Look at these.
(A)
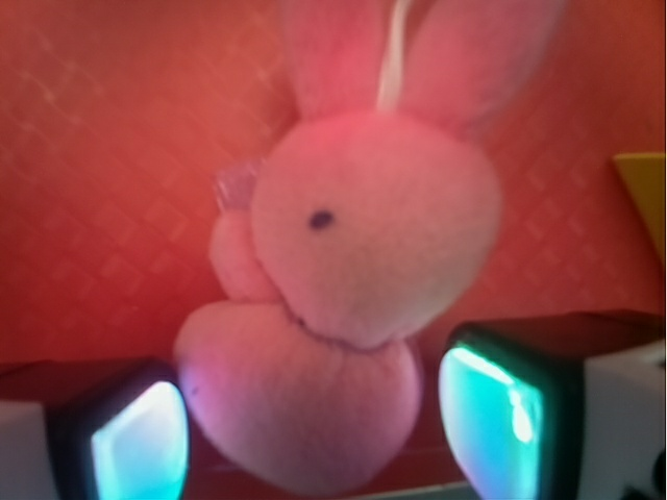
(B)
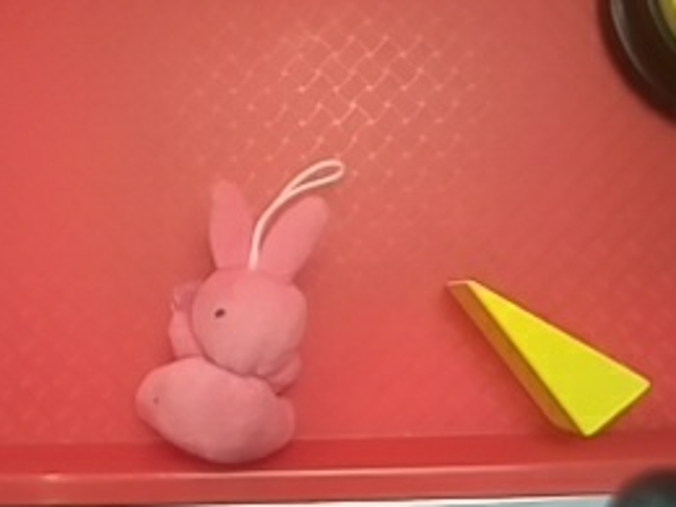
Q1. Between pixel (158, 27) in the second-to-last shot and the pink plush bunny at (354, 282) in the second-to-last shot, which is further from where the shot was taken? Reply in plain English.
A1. Of the pink plush bunny at (354, 282) in the second-to-last shot and pixel (158, 27) in the second-to-last shot, the one farther from the camera is pixel (158, 27) in the second-to-last shot.

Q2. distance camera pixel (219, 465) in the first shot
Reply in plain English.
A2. In camera coordinates, pixel (219, 465) in the first shot has a depth of 7.1 cm.

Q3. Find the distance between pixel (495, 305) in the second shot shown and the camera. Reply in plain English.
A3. In camera coordinates, pixel (495, 305) in the second shot shown has a depth of 26.8 cm.

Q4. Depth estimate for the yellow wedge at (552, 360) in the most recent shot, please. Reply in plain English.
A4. The image puts the yellow wedge at (552, 360) in the most recent shot at a depth of 26.6 cm.

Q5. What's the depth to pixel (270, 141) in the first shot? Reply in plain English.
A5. The scene depth at pixel (270, 141) in the first shot is 7.2 cm.

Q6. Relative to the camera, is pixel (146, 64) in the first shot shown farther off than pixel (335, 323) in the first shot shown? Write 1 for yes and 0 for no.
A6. 1

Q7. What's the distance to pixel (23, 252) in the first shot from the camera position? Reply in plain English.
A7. The image puts pixel (23, 252) in the first shot at a depth of 7.1 cm.

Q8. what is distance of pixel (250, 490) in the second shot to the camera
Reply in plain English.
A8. The camera's distance to pixel (250, 490) in the second shot comes out to 27.1 cm.

